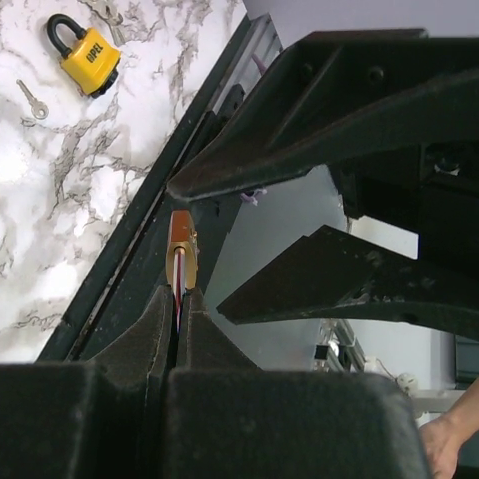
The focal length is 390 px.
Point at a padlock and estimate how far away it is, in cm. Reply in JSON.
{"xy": [91, 61], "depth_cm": 34.4}
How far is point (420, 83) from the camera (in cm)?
12.2
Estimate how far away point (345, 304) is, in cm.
16.7
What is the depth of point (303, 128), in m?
0.134
